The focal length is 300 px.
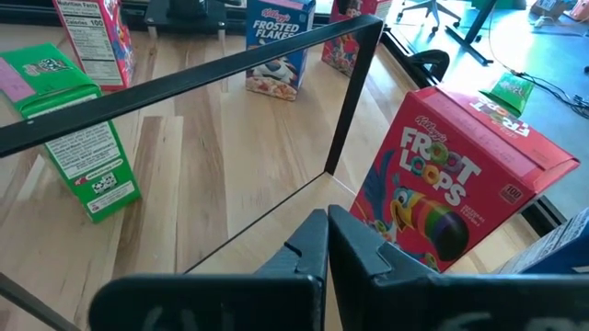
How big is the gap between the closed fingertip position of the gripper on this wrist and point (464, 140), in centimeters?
7.5

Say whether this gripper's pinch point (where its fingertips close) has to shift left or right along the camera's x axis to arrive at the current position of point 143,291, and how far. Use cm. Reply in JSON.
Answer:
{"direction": "left", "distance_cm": 2.9}

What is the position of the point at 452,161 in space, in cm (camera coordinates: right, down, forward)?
(7.3, -0.3, 14.3)

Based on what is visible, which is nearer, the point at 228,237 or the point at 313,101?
the point at 228,237

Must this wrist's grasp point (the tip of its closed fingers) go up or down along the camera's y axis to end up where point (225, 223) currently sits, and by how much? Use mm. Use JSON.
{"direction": "down", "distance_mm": 34}

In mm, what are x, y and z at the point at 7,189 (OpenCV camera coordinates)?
(-258, 20, 262)

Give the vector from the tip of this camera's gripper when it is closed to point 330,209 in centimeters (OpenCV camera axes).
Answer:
(0.0, -0.4, -0.9)

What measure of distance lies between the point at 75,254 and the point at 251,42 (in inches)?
11.10

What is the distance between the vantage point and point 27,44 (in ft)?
1.351

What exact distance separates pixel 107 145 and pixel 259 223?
0.410 ft

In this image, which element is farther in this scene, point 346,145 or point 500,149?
point 346,145

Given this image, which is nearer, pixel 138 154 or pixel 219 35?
pixel 138 154

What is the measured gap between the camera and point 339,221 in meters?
0.090

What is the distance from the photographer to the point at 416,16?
128.94 inches

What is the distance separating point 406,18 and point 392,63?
3.147 m

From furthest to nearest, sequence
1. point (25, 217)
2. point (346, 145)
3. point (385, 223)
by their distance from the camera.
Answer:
1. point (346, 145)
2. point (25, 217)
3. point (385, 223)

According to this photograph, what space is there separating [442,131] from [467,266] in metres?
0.198

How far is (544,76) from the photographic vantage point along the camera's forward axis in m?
2.706

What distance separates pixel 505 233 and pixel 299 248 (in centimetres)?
33.1

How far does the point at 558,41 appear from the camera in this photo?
3.428m

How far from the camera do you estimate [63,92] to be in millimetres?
180

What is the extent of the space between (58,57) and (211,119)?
0.573 feet

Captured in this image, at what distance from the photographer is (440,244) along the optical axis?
164 mm

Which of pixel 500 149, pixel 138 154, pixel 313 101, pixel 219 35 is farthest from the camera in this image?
pixel 219 35

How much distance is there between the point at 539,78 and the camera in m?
2.661

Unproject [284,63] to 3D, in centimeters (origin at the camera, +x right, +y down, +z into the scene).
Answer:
(-2.0, -13.0, 37.8)

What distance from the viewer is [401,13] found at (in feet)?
10.666
